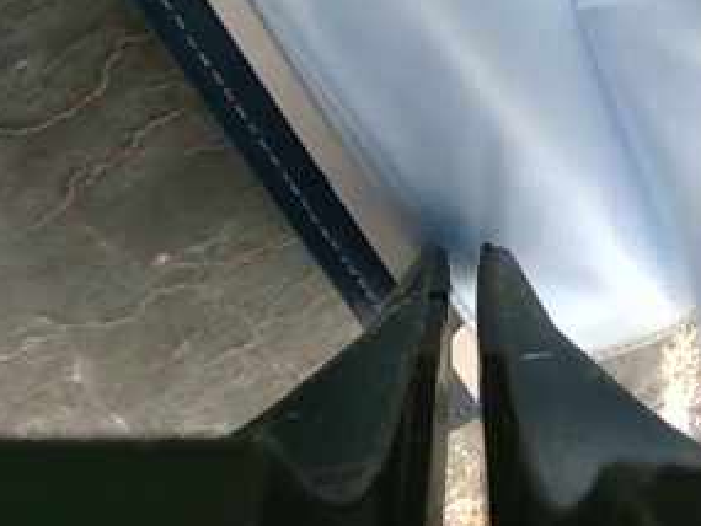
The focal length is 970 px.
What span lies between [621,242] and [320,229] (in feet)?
0.17

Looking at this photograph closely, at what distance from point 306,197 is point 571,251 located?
0.05 metres

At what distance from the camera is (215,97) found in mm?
127

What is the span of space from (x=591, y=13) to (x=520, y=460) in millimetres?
82

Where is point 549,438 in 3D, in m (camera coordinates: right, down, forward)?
(0.016, 0.014, 0.079)

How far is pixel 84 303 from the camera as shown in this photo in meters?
0.14

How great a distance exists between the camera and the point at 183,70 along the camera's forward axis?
0.12m

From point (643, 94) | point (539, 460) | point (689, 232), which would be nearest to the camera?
point (539, 460)

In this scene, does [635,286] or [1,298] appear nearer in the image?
[1,298]

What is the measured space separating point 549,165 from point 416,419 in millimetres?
71

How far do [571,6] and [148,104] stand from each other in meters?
0.06

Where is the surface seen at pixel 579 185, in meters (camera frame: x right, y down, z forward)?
(0.036, -0.012, 0.151)

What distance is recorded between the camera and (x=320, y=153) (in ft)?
0.45

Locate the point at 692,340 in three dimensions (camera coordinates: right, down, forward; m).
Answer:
(0.068, 0.016, 0.188)

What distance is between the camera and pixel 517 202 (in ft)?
0.49

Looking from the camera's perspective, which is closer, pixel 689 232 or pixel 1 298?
pixel 1 298

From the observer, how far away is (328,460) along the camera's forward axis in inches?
2.99

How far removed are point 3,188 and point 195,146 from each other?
0.02 metres

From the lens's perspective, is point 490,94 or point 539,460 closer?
point 539,460

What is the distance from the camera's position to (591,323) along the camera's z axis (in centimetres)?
16.9

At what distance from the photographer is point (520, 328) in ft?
0.36

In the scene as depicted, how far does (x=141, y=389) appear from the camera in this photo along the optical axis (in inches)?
5.93

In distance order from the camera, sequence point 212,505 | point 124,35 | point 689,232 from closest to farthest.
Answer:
point 212,505 < point 124,35 < point 689,232
